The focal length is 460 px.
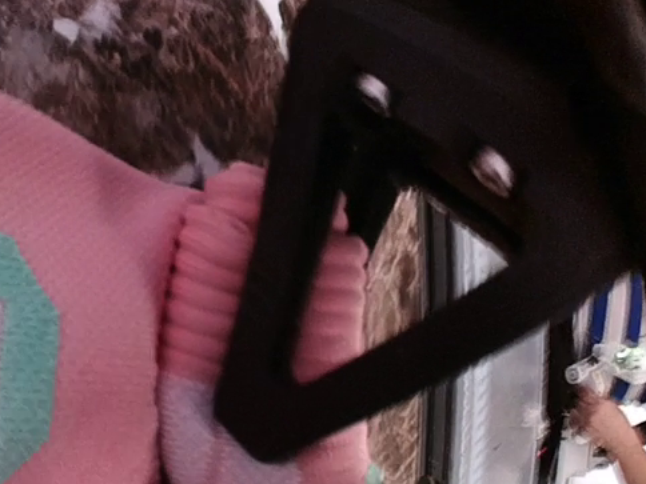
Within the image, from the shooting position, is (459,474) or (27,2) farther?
(459,474)

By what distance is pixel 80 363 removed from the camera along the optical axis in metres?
0.062

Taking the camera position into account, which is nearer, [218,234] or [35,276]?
[35,276]

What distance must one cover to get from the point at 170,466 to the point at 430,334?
0.050m

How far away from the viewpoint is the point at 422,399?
211mm

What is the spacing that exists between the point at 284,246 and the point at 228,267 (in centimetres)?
1.5

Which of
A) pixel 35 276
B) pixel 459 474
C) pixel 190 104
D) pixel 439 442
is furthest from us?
pixel 459 474

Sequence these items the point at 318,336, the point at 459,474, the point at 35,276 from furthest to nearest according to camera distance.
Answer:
the point at 459,474 → the point at 318,336 → the point at 35,276

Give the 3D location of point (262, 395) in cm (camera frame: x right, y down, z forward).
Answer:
(-1.0, 2.6, 7.4)

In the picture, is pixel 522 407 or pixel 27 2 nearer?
pixel 27 2

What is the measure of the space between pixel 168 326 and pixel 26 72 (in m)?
0.055

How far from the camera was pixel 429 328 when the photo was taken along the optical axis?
6.1 centimetres

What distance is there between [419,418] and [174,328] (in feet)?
0.538

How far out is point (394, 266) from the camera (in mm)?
191

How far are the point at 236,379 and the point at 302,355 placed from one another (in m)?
0.013

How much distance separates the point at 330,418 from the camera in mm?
69

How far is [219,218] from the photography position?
85 millimetres

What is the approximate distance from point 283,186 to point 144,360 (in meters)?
0.038

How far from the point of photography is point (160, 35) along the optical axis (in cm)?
9.6

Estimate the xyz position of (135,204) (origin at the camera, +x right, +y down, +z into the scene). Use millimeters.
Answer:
(-34, -7, 78)

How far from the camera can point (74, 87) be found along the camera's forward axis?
0.077 meters

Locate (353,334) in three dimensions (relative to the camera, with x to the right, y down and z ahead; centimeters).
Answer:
(0.6, 1.7, 8.5)

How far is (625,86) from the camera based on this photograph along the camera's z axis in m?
0.042
